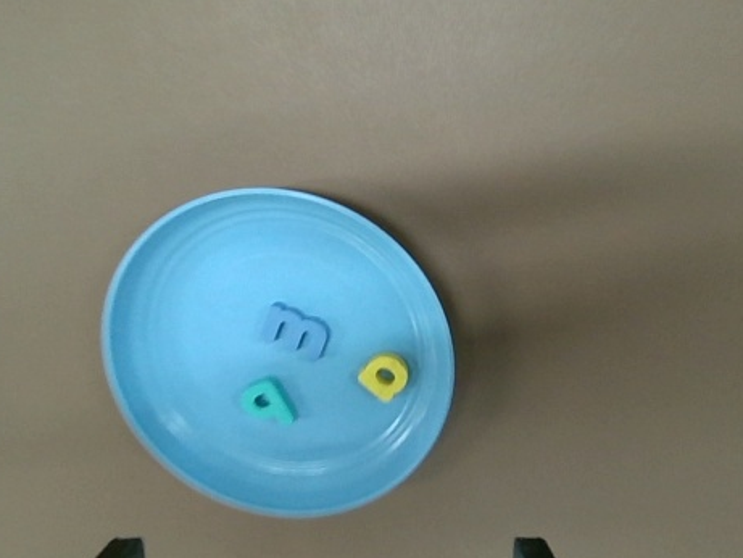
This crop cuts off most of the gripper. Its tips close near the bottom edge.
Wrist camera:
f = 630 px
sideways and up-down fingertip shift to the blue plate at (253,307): Left by 57 mm, up by 50 mm
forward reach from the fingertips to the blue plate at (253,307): 197 mm
